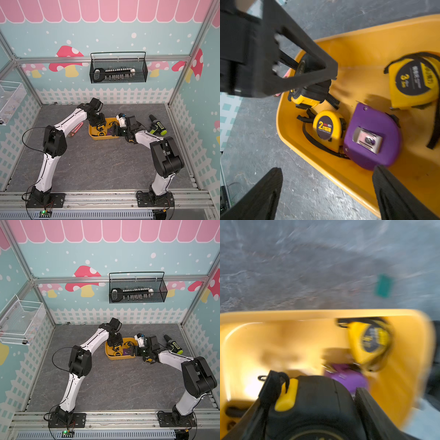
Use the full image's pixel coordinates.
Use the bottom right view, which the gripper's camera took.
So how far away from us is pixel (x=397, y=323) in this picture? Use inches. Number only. 7.1
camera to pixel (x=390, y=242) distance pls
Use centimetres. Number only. 18.6
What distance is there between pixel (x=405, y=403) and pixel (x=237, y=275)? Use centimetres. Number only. 25.4
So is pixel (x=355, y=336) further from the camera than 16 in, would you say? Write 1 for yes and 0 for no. 0
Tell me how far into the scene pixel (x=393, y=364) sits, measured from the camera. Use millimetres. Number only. 200
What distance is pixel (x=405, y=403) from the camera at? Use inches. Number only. 7.4
